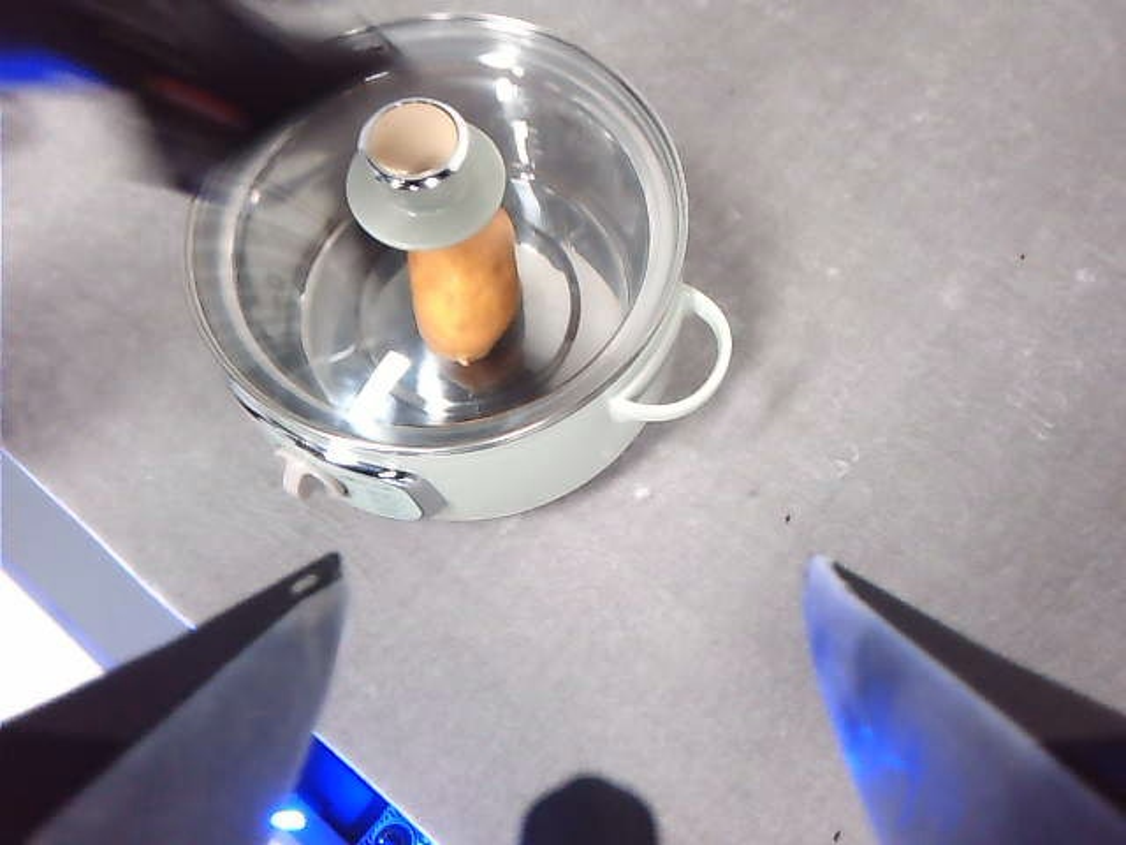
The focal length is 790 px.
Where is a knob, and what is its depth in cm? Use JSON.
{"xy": [414, 168], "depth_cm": 32.6}
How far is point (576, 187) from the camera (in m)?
0.446
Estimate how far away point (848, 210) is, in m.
0.536
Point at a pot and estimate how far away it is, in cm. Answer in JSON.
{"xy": [512, 465], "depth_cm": 37.4}
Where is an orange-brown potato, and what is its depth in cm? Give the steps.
Pixel: (467, 284)
Endpoints: (412, 299), (519, 281)
Apparent span = √((519 - 412)² + (299 - 281)²) = 109 px
True span ≈ 5.8 cm
Distance from the camera = focal length · true span / apparent span = 790 · 5.8 / 109 = 42.0 cm
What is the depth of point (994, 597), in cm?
44.8
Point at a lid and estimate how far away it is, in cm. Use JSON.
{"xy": [581, 159], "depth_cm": 42.9}
